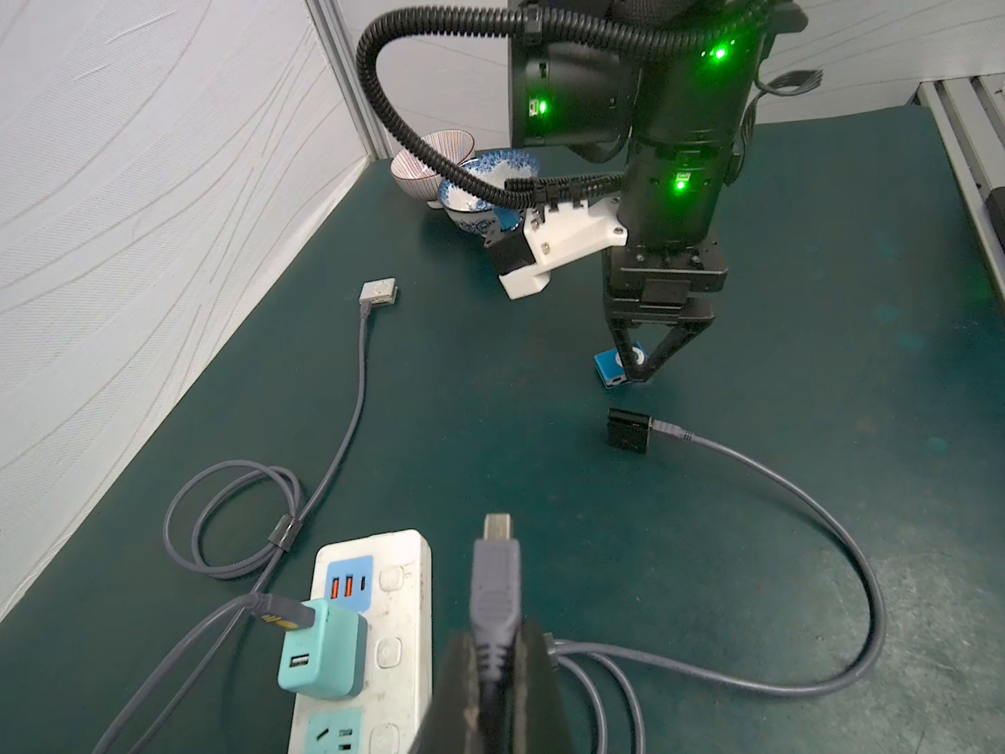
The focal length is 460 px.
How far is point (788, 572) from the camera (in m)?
0.274
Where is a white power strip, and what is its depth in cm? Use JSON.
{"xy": [368, 726], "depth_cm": 25.5}
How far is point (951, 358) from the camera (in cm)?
32.5
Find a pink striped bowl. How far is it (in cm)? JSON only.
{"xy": [423, 187], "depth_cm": 57.8}
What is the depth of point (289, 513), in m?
0.381
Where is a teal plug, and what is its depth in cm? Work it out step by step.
Pixel: (322, 660)
Edges: (283, 643), (364, 655)
Span in pixels = √((364 - 283)² + (655 - 643)²) = 82 px
Physical span ≈ 4.5 cm
Distance = focal length · physical span / span in pixels = 460 · 4.5 / 82 = 25.2 cm
